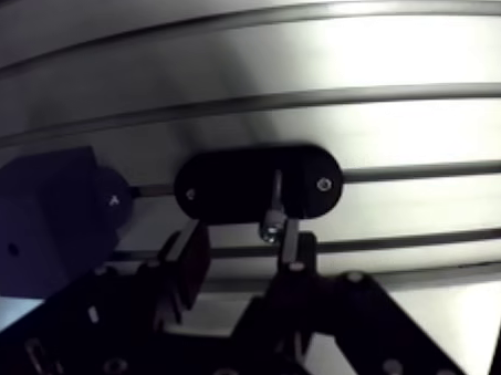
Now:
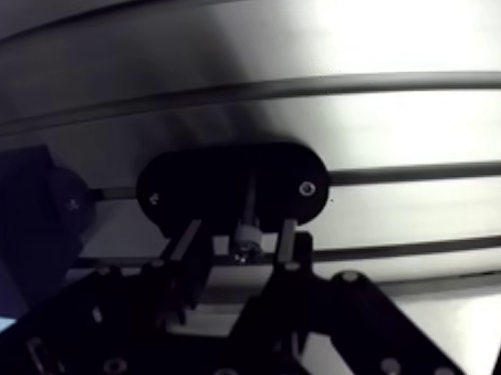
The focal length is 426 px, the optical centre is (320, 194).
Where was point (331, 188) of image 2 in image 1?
[344, 185]
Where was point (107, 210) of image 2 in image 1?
[145, 206]
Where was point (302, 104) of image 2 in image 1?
[317, 113]
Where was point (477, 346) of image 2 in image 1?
[476, 333]
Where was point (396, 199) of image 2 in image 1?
[400, 195]
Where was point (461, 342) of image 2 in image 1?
[462, 329]
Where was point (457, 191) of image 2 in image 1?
[453, 188]
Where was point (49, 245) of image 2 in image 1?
[91, 234]
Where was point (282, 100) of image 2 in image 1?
[298, 109]
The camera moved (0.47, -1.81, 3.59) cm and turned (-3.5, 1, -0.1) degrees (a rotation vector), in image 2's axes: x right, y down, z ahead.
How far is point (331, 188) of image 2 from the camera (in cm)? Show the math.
In image 1: (344, 185)
Lens distortion: small
Corrected for the turn = (344, 185) rotated by (3.5, -1, 0.1) degrees = (337, 159)
Shift in y = 159 − 188 = -29 px
Pixels from centre = 159 − 194 = -35 px
Depth = (focal length × move down − pixels from centre × move ahead) ÷ shift = (426 × (-1.81) − (-35) × 3.59) ÷ (-29) = (-771.06 − (-125.65)) ÷ (-29) = -645.41 ÷ (-29) = 22.3 cm
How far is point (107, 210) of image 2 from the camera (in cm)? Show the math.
In image 1: (145, 206)
Lens distortion: too large to triangulate
Depth ≈ 23.2 cm
